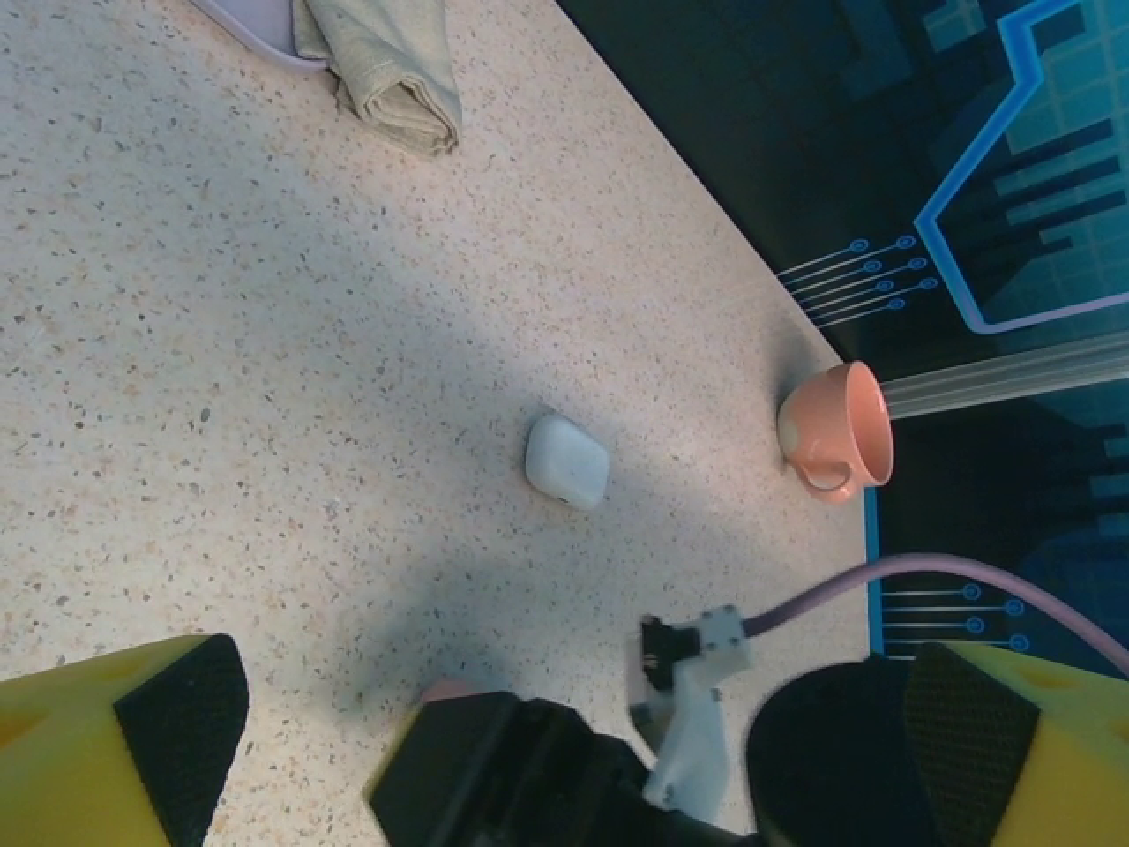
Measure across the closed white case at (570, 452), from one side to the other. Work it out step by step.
Actual size ≈ 4.2 cm
Opposite edges: (552, 496), (581, 429)
Size in the image = sqrt((581 - 552)^2 + (496 - 429)^2) = 73 px
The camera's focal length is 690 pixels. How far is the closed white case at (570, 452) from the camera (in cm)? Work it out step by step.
Depth = focal length * actual size / size in the image = 690 * 4.2 / 73 = 39.7 cm
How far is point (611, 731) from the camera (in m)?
0.401
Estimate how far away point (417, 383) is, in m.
0.342
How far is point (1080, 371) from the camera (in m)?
0.760
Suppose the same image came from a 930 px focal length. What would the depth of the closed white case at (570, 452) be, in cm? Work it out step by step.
Depth = focal length * actual size / size in the image = 930 * 4.2 / 73 = 53.5 cm
